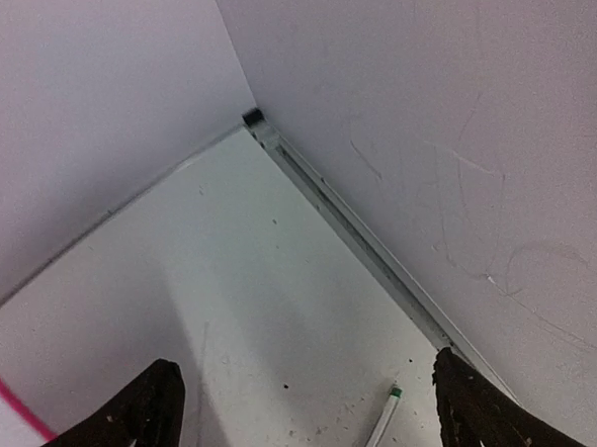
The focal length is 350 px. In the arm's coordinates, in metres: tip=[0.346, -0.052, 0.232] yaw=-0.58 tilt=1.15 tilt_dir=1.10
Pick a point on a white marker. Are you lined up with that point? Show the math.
White marker: pixel (395, 395)
Where the gripper would land if lowered vertically: (368, 419)
Error right in the picture ≈ 0.025 m
Error up in the picture ≈ 0.020 m
Picture right, in the arm's axes = (cos(yaw), sin(yaw)) = (cos(-0.58), sin(-0.58)) = (0.836, -0.548)
Picture up, in the arm's axes = (-sin(yaw), cos(yaw)) = (0.548, 0.836)
Move = error right · picture right + error up · picture up = 0.025 · (0.836, -0.548) + 0.020 · (0.548, 0.836) = (0.032, 0.003) m
New position = tip + move = (0.346, -0.052) + (0.032, 0.003) = (0.378, -0.049) m
Distance to move = √(0.032² + 0.003²) = 0.032 m
Lined up (within 0.02 m)? 0.032 ≥ 0.02, so no
